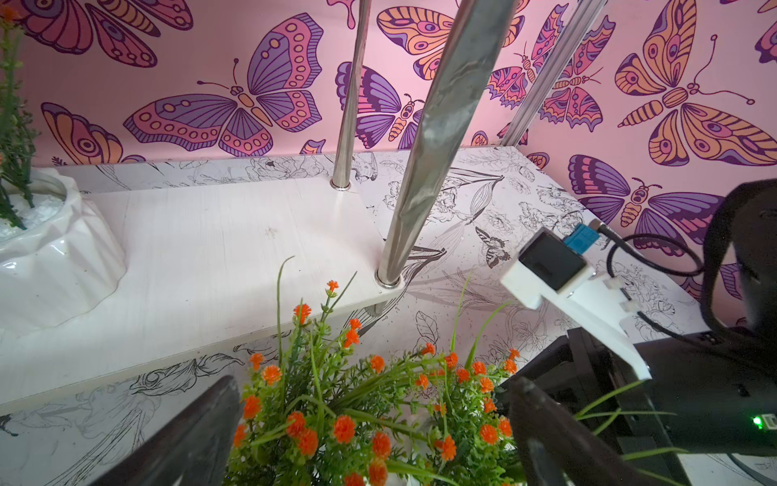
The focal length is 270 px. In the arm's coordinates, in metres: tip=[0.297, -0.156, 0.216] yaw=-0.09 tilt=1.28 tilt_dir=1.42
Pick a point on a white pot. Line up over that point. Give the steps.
White pot: at (63, 269)
Where the gripper would land: (358, 421)
Gap right in the picture: about -0.204 m
Gap up in the picture: about 0.089 m
Picture right, in the arm's axes = (cos(yaw), sin(yaw)) = (cos(-0.09), sin(-0.09)) = (0.996, -0.090)
Picture up, in the arm's axes = (-sin(yaw), cos(yaw)) = (0.090, 0.996)
Move = gap right * picture right + gap up * picture up = -0.204 * (0.996, -0.090) + 0.089 * (0.090, 0.996) = (-0.195, 0.107) m
Target = tip + move = (0.297, -0.156) + (-0.195, 0.107) = (0.102, -0.049) m
Length of the move = sqrt((-0.195)^2 + 0.107^2) = 0.222 m
Lined up already (within 0.02 m)? 0.222 >= 0.02, so no
